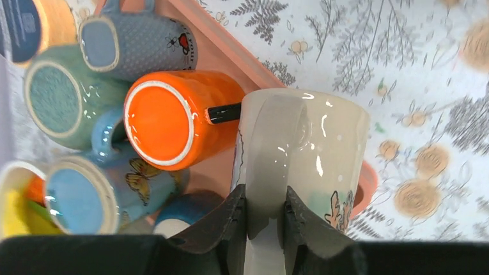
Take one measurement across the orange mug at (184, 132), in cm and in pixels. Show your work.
Actual size ~ 8.0 cm
Opposite edges: (184, 71), (184, 168)
Size in the image = 168 - 71 = 97 px
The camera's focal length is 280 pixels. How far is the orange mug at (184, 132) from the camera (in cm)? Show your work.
Distance from the camera = focal length * actual size / size in the image = 280 * 8.0 / 97 = 23.1 cm
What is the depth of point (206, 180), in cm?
32.6
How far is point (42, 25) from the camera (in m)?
0.322
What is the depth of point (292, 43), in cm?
27.3
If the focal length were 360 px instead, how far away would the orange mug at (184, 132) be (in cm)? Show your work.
Distance from the camera = focal length * actual size / size in the image = 360 * 8.0 / 97 = 29.7 cm
